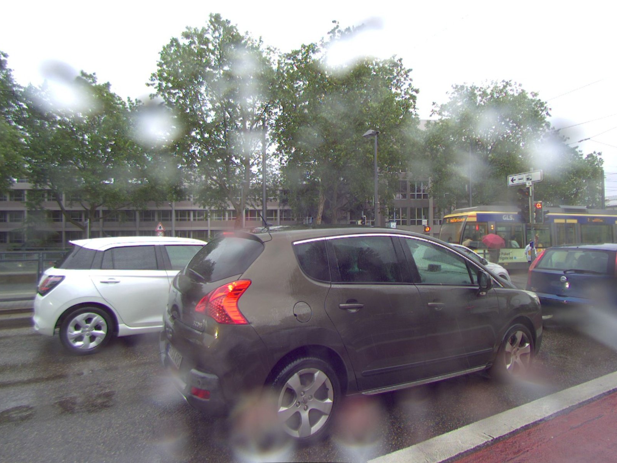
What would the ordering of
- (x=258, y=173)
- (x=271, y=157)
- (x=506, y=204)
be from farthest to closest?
(x=271, y=157)
(x=258, y=173)
(x=506, y=204)

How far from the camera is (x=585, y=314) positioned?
234 inches

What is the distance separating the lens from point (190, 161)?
120 ft

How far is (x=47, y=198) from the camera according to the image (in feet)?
191

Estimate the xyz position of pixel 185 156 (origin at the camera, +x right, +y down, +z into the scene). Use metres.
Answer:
(-11.02, -6.48, 34.09)

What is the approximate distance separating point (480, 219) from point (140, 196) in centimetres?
4494

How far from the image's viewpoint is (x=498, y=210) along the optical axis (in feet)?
61.4

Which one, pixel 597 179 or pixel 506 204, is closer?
pixel 506 204

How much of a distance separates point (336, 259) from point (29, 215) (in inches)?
2623

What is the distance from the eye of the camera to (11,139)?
96.6 ft

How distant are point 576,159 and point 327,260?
78.8 meters

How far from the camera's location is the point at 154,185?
51.7 m

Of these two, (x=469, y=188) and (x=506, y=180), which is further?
(x=469, y=188)

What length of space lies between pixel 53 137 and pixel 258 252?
49259 millimetres

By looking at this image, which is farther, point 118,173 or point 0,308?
point 118,173

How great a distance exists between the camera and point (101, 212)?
59.4 metres

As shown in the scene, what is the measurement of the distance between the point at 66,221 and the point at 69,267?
63672 mm

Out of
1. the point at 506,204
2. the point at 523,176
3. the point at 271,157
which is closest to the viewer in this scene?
the point at 523,176

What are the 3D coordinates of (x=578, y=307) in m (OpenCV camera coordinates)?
(4.24, 1.15, 5.97)

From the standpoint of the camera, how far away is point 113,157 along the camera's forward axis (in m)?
45.2

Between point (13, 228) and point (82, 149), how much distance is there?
788 inches

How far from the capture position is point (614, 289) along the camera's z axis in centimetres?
572

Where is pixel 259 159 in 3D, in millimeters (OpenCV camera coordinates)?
(-5251, -7359, 40650)
